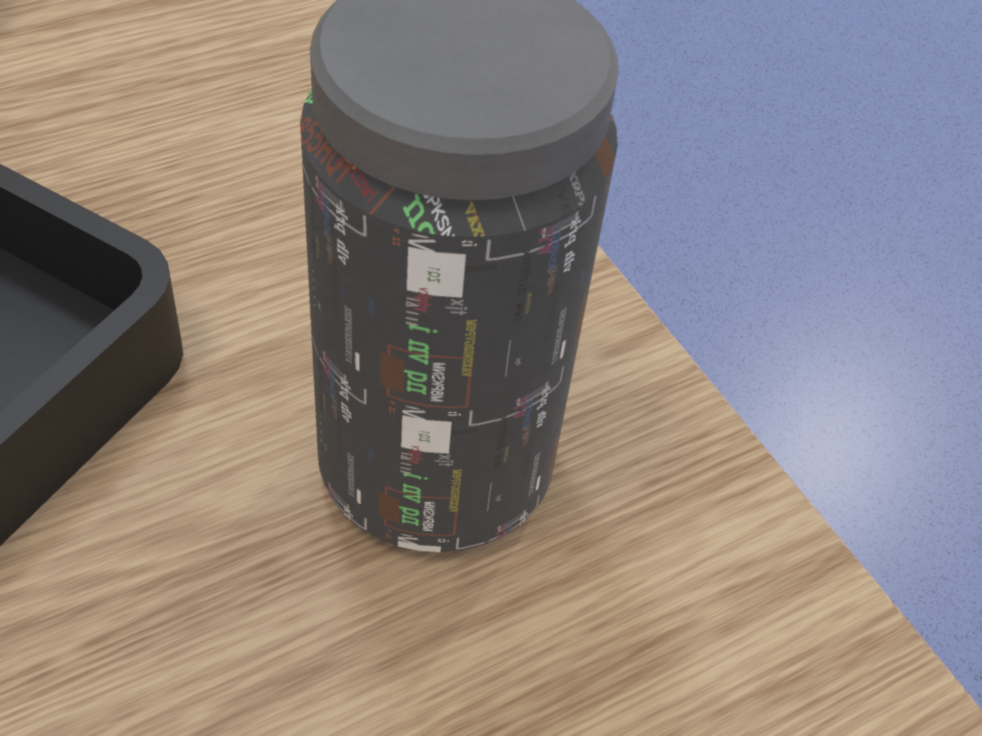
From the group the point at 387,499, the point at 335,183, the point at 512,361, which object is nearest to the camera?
the point at 335,183

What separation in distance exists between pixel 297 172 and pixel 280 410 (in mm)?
102

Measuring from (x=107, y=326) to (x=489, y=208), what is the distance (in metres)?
0.138

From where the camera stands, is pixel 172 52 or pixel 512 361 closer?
pixel 512 361

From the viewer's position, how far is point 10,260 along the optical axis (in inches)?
14.99

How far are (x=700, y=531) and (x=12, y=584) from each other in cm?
18.1

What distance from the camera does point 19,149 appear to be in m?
0.417

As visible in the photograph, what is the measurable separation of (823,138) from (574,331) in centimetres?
124.4

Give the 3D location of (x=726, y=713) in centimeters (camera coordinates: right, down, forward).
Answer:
(5.8, 8.5, 30.7)

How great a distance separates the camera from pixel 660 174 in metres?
1.380

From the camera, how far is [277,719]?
0.297 meters

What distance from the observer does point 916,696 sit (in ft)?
1.029

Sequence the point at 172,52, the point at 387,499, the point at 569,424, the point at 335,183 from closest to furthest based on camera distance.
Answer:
the point at 335,183, the point at 387,499, the point at 569,424, the point at 172,52

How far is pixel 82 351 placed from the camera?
12.67 inches

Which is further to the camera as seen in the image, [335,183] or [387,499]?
[387,499]

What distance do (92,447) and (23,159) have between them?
128mm

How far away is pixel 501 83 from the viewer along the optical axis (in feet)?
0.767

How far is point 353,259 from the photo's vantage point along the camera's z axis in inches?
9.85

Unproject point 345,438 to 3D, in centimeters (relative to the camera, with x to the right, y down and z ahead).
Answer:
(-3.5, 1.7, 30.1)

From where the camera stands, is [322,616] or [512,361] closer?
[512,361]

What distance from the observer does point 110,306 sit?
371 mm

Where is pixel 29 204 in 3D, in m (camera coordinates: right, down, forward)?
(-0.132, -0.047, 0.356)

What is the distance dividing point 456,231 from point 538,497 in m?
0.114
